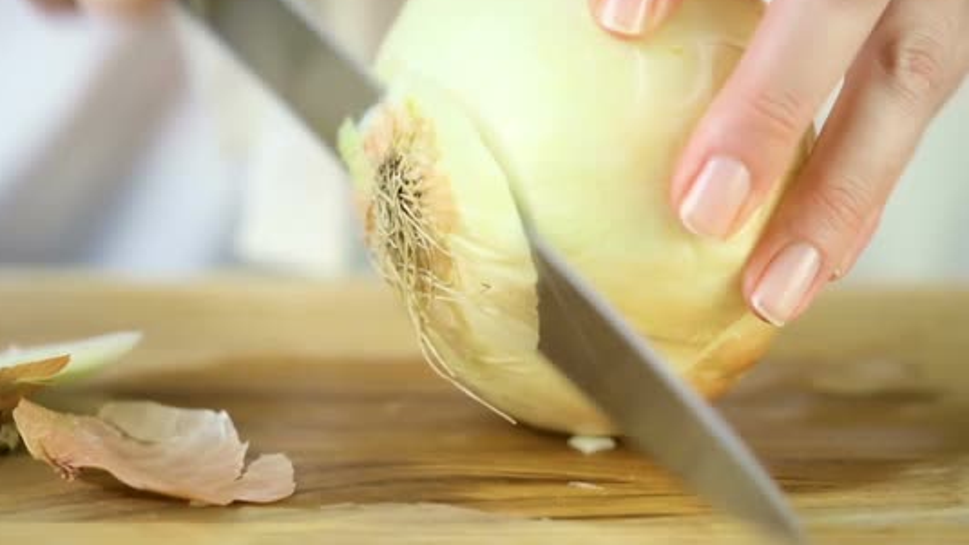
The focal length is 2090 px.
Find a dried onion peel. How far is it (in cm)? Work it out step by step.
Location: (158, 451)
Edges: (17, 422), (292, 477)
Apparent size = √((292 - 17)² + (477 - 422)²) = 280 px
Actual size ≈ 4.6 cm
Distance = focal length · actual size / apparent size = 2090 · 4.6 / 280 = 34.3 cm
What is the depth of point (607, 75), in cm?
33.6
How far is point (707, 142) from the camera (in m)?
0.325
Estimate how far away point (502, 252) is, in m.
0.340
